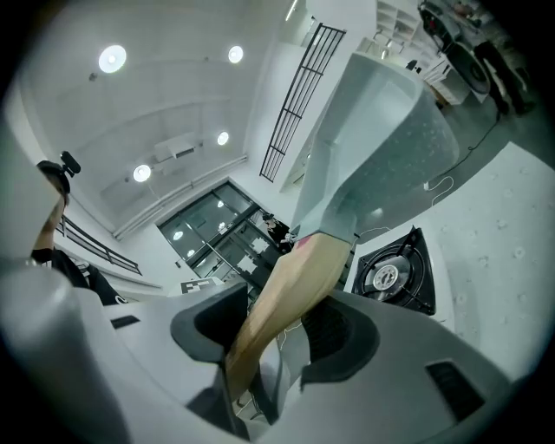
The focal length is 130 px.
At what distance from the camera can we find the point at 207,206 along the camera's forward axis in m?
5.099

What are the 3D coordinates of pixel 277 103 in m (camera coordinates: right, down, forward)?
(0.053, -4.229, 3.792)

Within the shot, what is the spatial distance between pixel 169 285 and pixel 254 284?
2629 millimetres

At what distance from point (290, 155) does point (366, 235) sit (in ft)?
13.300

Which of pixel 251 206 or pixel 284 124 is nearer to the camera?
pixel 284 124

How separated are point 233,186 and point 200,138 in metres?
2.550

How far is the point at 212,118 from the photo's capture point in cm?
414.2

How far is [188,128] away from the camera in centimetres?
378.2

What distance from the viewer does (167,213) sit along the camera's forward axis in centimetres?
404.9

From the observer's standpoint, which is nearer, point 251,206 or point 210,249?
point 210,249

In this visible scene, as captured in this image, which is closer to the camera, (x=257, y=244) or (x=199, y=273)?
(x=199, y=273)

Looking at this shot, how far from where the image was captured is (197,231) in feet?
14.559

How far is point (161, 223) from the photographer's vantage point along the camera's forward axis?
4.037 metres

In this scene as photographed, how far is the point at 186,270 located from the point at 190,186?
127.06 inches

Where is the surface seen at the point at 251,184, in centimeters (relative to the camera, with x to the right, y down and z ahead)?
(-112.5, -168.1, 582.8)

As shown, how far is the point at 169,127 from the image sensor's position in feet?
10.411

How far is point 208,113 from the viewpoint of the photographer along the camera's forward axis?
3.871 metres
